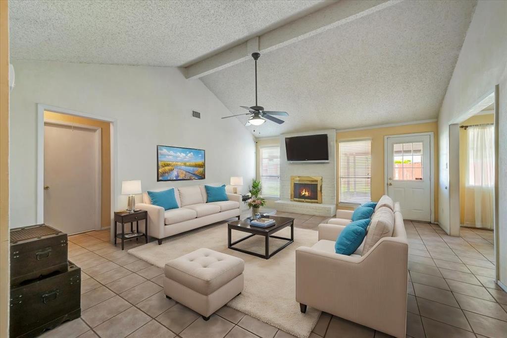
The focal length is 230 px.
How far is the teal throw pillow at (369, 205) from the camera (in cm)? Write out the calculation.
Endpoints: (361, 205), (375, 208)
Real size ~ 20.8 cm
Size in the image = sqrt((375 - 361)**2 + (208 - 205)**2) = 14 px
Depth = focal length * real size / size in the image = 230 * 20.8 / 14 = 341.7 cm
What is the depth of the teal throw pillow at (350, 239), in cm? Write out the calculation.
Endpoints: (354, 222), (337, 253)
Real size ~ 32.6 cm
Size in the image = sqrt((354 - 337)**2 + (253 - 222)**2) = 35 px
Depth = focal length * real size / size in the image = 230 * 32.6 / 35 = 214.2 cm
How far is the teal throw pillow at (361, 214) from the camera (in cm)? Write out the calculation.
Endpoints: (351, 215), (373, 211)
Real size ~ 28.1 cm
Size in the image = sqrt((373 - 351)**2 + (215 - 211)**2) = 22 px
Depth = focal length * real size / size in the image = 230 * 28.1 / 22 = 293.8 cm
